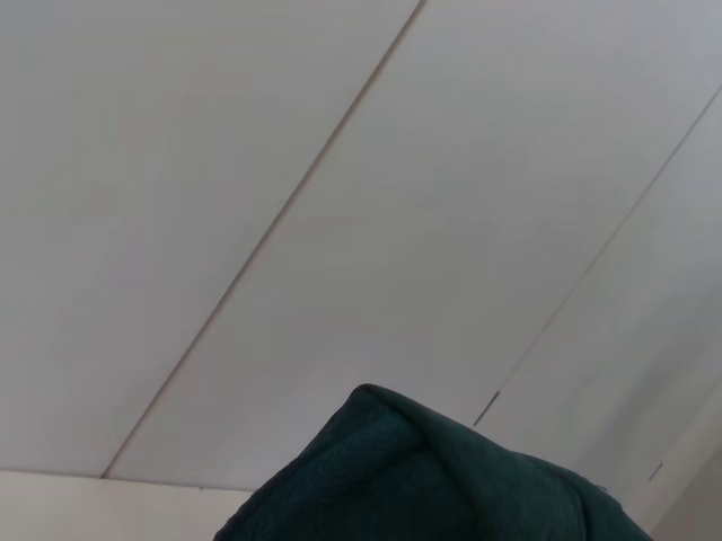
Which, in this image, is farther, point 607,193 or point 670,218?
point 670,218

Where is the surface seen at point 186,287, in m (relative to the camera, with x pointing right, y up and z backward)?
(-0.093, -0.008, -0.382)

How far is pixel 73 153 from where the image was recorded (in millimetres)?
304

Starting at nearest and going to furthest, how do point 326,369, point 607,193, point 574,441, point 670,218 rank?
point 326,369 < point 607,193 < point 670,218 < point 574,441

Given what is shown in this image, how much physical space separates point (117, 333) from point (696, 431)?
4.176 ft

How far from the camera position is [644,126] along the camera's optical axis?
0.60m

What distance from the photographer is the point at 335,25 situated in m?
0.35

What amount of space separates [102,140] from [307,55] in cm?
11.1

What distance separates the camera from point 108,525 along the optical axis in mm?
394

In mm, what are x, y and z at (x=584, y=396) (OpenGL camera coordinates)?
(285, -151, -852)

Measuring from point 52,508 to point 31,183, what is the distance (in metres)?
0.19

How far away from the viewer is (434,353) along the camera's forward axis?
58.6cm

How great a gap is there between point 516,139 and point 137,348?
0.30 m

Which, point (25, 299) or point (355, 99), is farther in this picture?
point (355, 99)

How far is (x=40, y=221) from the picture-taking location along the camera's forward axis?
1.020 feet

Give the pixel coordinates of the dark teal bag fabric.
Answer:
(429,486)

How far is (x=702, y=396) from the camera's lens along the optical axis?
1210mm

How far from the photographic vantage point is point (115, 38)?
28.9cm
